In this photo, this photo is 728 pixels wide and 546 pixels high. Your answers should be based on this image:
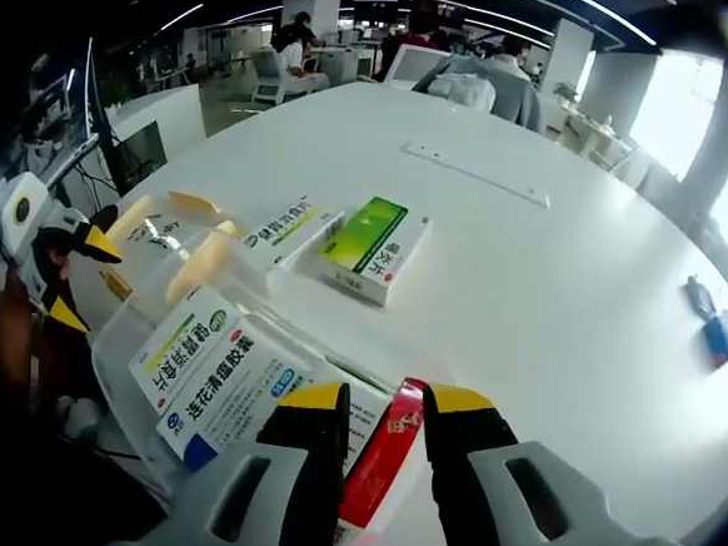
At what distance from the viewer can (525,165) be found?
1.621 feet

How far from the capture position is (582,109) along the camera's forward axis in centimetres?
274.5

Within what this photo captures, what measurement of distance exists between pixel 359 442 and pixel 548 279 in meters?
0.296

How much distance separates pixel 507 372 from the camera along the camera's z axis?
20.6 cm

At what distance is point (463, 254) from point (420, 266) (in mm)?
59

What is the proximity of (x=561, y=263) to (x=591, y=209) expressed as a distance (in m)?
0.284

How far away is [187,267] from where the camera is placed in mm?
222

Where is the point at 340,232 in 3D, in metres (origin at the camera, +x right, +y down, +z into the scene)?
(-0.023, -0.041, 0.265)

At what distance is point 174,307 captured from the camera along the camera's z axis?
0.642 ft

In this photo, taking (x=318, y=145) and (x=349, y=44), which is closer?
(x=318, y=145)

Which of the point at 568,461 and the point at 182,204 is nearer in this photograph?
the point at 568,461

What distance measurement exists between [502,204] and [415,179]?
5.75 inches

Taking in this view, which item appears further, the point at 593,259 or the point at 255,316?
the point at 593,259

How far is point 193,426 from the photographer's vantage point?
0.136 m

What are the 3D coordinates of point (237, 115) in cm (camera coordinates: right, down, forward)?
(-170.2, -201.6, 272.9)

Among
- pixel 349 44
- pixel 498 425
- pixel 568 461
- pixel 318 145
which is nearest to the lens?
pixel 498 425

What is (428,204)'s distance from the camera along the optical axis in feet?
1.161

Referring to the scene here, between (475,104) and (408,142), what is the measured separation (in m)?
0.676

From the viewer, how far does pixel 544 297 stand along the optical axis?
0.262 meters

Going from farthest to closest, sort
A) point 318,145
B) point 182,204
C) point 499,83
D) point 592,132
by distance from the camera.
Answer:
point 592,132 → point 499,83 → point 318,145 → point 182,204

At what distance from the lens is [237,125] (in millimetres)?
545

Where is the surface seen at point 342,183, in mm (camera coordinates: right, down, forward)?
(-33, -131, 374)

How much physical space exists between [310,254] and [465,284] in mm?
166
